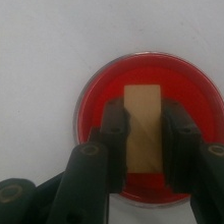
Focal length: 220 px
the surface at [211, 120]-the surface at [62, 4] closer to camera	The surface at [211, 120]
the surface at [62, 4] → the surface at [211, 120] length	5 inches
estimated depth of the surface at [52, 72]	5 inches
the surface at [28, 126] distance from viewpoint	5 inches
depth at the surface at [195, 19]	5 inches
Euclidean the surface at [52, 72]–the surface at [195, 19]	4 inches
